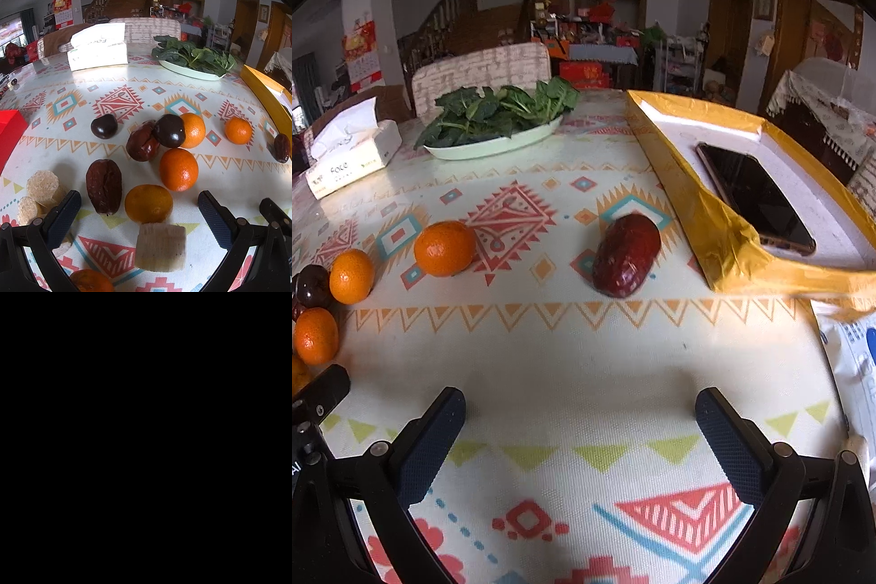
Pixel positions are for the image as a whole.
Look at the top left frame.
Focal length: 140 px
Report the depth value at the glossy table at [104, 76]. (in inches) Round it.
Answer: It's roughly 9 inches from the lens.
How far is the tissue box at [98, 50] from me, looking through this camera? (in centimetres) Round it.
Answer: About 23 centimetres.
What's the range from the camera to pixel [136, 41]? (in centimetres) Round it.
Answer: Depth: 60 centimetres.
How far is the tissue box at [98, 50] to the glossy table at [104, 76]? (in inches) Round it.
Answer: roughly 3 inches
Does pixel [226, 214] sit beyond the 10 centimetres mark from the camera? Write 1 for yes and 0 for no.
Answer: 0
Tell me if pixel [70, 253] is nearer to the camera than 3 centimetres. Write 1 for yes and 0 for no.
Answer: 0
